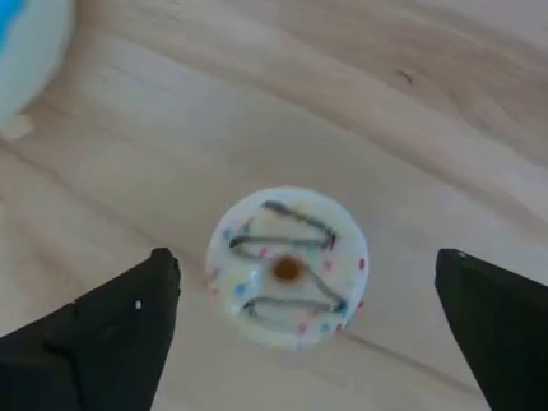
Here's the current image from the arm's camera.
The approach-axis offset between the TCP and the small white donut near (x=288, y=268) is 0.2 in.
